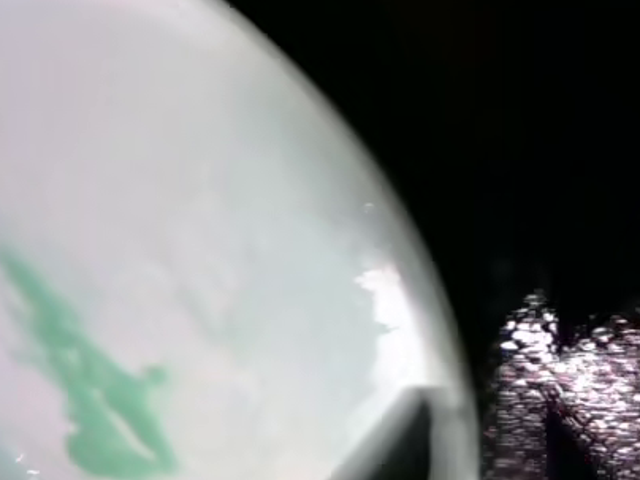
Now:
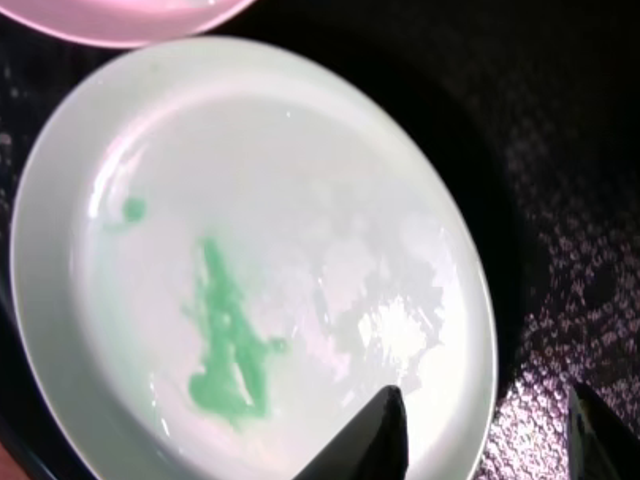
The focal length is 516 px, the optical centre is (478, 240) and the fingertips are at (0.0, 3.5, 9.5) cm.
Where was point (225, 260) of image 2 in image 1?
[38, 275]
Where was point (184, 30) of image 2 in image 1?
out of view
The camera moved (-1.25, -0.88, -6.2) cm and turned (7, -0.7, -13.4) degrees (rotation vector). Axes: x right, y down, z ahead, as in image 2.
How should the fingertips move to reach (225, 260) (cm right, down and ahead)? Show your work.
In image 1: (38, 275)
Lens distortion: small
With the camera's turn undone = (38, 275) rotated by (-7, 0.7, 13.4) degrees = (44, 235)
Shift in x = 44 - 225 = -181 px
Pixels from centre = 44 - 478 = -434 px
Depth = (focal length * move right - pixels from centre * move ahead) / shift = (516 * (-1.25) - (-434) * (-6.2)) / (-181) = (-645 - 2690.8) / (-181) = -3335.8 / (-181) = 18.4 cm
Right of the camera = (x - centre x) * depth / focal length = (225 - 478) * 18.4 / 516 = -9.0 cm
Down from the camera = (y - centre y) * depth / focal length = (260 - 240) * 18.4 / 516 = 0.7 cm
Offset = (right, down, depth) - fingertips = (-9.0, 0.7, 18.4) - (0.0, 3.5, 9.5) = (-9.0, -2.8, 8.9) cm
Would the fingertips close on that exact spot? no
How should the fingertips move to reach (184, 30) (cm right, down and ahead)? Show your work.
In image 1: out of view, so can't triangulate
Depth ≈ 16.2 cm
Right of the camera = (x - centre x) * depth / focal length = (184 - 478) * 16.2 / 516 = -9.2 cm
Down from the camera = (y - centre y) * depth / focal length = (30 - 240) * 16.2 / 516 = -6.6 cm
Offset = (right, down, depth) - fingertips = (-9.2, -6.6, 16.2) - (0.0, 3.5, 9.5) = (-9.2, -10.1, 6.7) cm
Would the fingertips close on that exact spot? no
